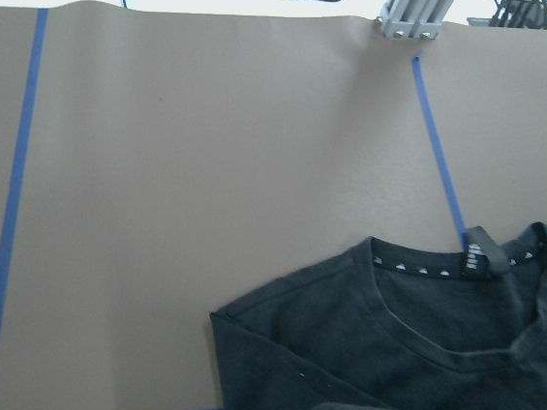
Tell me the distance from the viewpoint to pixel (x=462, y=28). Reply in plain English.
Answer:
I'd say 539 millimeters.
Tell me the distance from the viewpoint to pixel (x=497, y=68). Reply in plain English.
Answer:
I'd say 521 millimeters.
Tell me the distance from the viewpoint to pixel (x=466, y=117). Reply in plain English.
Answer:
I'd say 483 millimeters.
Tell me the distance from the viewpoint to pixel (x=290, y=66). Reply in plain English.
Answer:
I'd say 482 millimeters.
Tell me the distance from the viewpoint to pixel (x=13, y=177). Reply in plain English.
Answer:
I'd say 392 millimeters.
Tell me the distance from the viewpoint to pixel (x=319, y=366). Reply in plain English.
Answer:
I'd say 353 millimeters.
